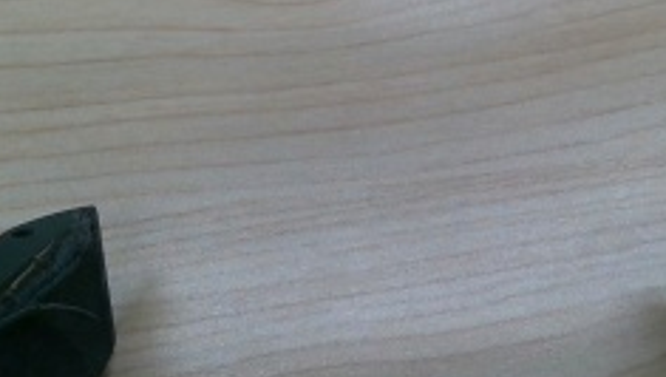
Along the camera's viewing axis, point column 491, row 259 is 10.0 cm out.
From where the picture was taken, point column 315, row 75 is about 11.8 cm away.
The Euclidean distance from point column 114, row 197 to point column 483, row 358 measures 6.7 cm.
The range from the camera to point column 576, row 72 is 11.6 cm.
The 3D distance between point column 315, row 75 and point column 491, row 259 comes to 4.7 cm.
Point column 437, row 15 appears at a camera distance of 12.4 cm.
